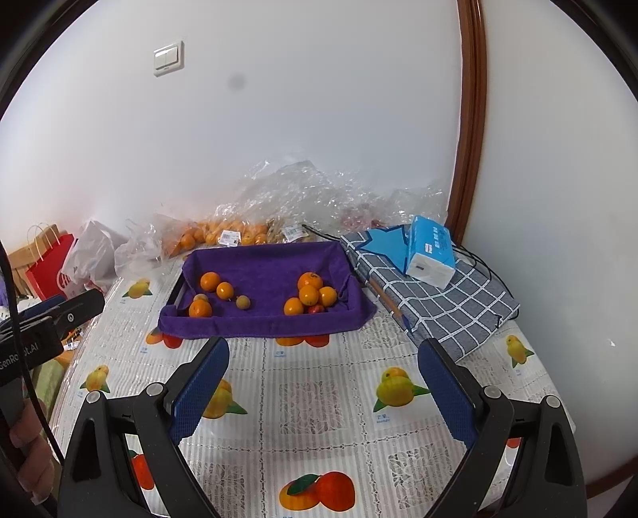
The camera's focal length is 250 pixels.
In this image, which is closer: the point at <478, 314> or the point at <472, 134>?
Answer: The point at <478, 314>.
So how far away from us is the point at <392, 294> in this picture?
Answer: 38.0 cm.
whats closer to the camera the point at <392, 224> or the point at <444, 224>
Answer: The point at <392, 224>.
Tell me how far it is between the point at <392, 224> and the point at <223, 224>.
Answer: 42.9 cm.
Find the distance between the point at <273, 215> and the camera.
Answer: 58.7 cm.
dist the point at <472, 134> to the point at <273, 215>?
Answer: 58.5 cm.
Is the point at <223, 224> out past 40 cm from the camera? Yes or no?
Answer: Yes.
